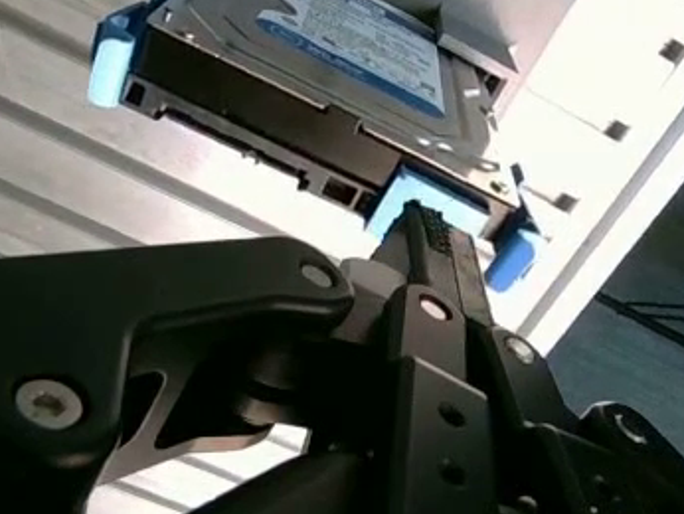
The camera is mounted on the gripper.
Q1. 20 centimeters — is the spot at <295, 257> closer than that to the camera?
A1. Yes.

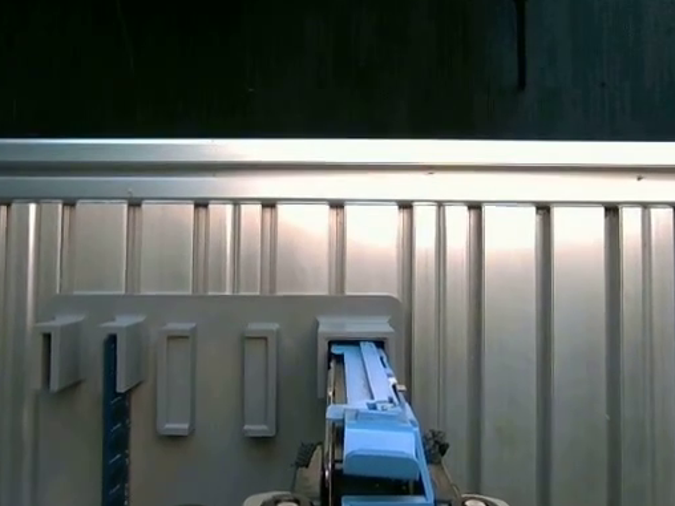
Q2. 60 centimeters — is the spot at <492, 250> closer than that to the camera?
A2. Yes.

